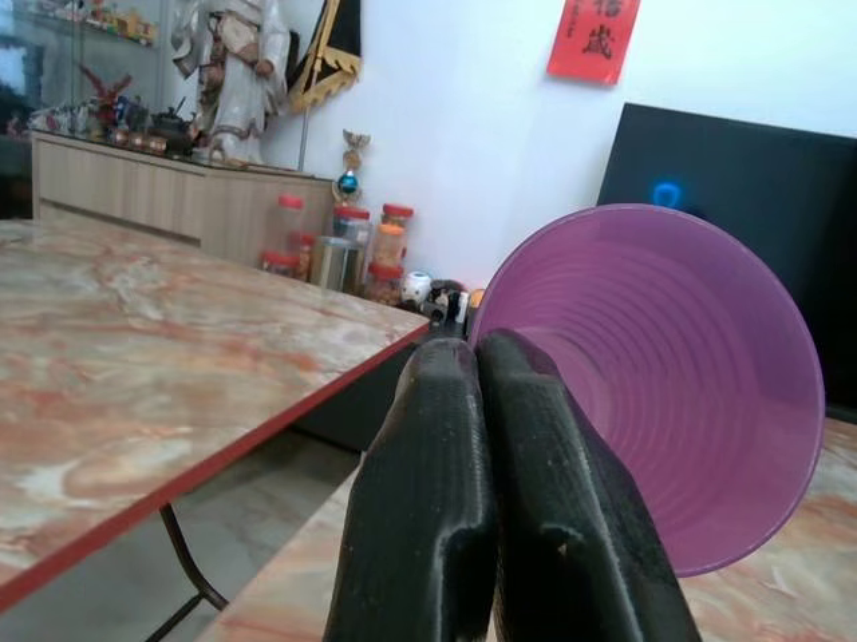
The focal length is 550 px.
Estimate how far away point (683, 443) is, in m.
0.143
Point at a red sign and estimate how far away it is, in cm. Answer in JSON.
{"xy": [596, 27], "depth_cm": 146.2}
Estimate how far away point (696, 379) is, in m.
0.143
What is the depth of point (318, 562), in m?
0.358
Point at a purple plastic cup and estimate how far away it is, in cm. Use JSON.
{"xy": [676, 340], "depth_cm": 14.6}
